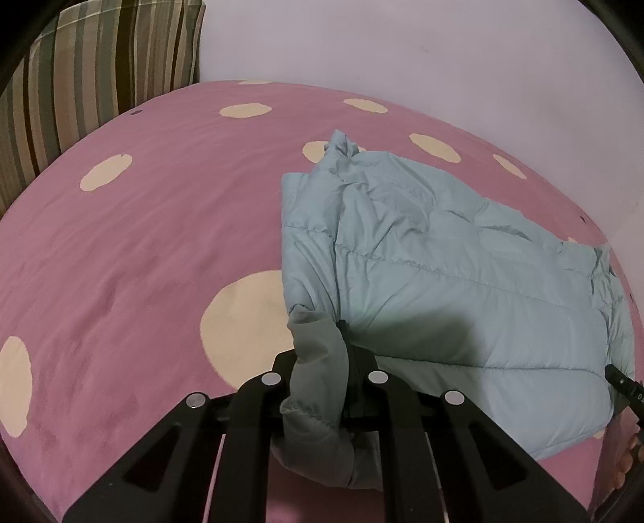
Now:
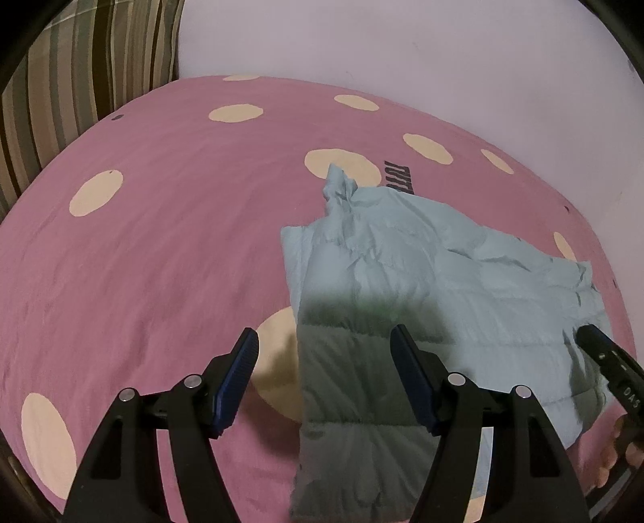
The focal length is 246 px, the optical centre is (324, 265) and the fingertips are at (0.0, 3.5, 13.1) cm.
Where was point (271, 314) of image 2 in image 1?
[237, 279]
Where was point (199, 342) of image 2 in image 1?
[159, 301]
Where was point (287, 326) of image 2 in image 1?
[252, 294]
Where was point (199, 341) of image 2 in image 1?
[159, 300]
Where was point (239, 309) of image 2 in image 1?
[206, 273]
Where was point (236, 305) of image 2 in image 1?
[204, 269]
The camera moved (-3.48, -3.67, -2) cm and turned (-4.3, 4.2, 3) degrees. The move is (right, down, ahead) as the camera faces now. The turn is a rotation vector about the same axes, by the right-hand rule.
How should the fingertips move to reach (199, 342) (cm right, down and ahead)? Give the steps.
Same point in image 1: (159, 301)
Lens distortion: too large to triangulate
Depth by eye ~ 16.2 cm
Right of the camera ~ -9.4 cm
Down from the camera ~ 5.8 cm
From the fingertips = (right, down, depth) - fingertips = (-9.4, 5.8, 16.2) - (0.0, 3.5, 13.1) = (-9.4, 2.3, 3.1) cm
Would the fingertips close on that exact spot? no
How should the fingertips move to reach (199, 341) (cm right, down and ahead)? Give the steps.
Same point in image 1: (159, 300)
Lens distortion: too large to triangulate
Depth by eye ~ 16.3 cm
Right of the camera ~ -9.5 cm
Down from the camera ~ 5.8 cm
From the fingertips = (right, down, depth) - fingertips = (-9.5, 5.8, 16.3) - (0.0, 3.5, 13.1) = (-9.5, 2.3, 3.2) cm
Would the fingertips close on that exact spot? no
